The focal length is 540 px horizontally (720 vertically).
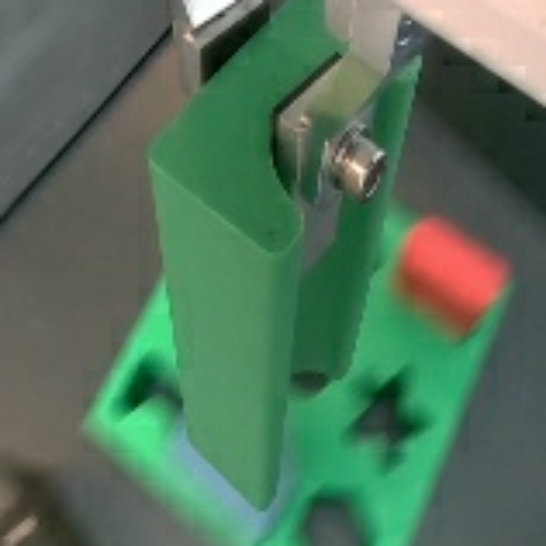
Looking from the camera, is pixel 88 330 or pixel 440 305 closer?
pixel 440 305

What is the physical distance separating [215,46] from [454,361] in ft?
1.025

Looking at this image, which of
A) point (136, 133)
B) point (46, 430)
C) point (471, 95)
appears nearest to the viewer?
point (46, 430)

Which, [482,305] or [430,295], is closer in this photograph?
[482,305]

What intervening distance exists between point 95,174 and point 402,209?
11.28 inches

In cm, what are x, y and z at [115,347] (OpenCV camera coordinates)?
(-13.7, 4.9, 46.1)

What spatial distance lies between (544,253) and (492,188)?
6.0 cm

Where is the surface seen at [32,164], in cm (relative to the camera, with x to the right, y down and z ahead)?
(-22.8, -7.8, 50.1)

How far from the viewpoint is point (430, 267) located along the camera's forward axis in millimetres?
365

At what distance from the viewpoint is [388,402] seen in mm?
414

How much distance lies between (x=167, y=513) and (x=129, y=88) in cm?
31.1

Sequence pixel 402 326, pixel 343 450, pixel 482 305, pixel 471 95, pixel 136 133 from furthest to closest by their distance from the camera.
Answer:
pixel 136 133 > pixel 471 95 > pixel 402 326 > pixel 343 450 > pixel 482 305

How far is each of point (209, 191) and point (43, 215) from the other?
0.435 m

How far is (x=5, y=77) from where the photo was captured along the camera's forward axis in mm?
483

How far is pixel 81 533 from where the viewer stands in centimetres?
41.6

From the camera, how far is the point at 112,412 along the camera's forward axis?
395 mm

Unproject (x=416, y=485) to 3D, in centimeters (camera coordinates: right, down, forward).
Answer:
(9.9, 11.0, 37.3)

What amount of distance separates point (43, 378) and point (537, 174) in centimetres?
43.7

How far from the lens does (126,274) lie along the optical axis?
1.574ft

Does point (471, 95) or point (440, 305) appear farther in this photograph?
point (471, 95)

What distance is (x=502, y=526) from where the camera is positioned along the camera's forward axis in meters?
0.409

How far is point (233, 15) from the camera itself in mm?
136

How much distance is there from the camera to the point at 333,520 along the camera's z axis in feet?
1.337
